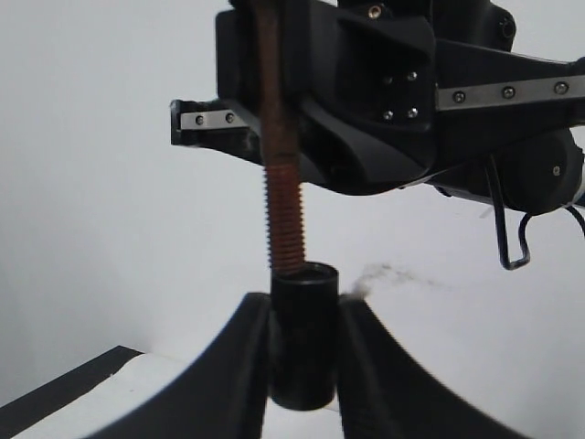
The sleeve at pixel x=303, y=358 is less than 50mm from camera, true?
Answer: No
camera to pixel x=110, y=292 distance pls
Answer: Its depth is about 32.7in.
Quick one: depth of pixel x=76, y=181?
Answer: Its depth is about 31.7in.
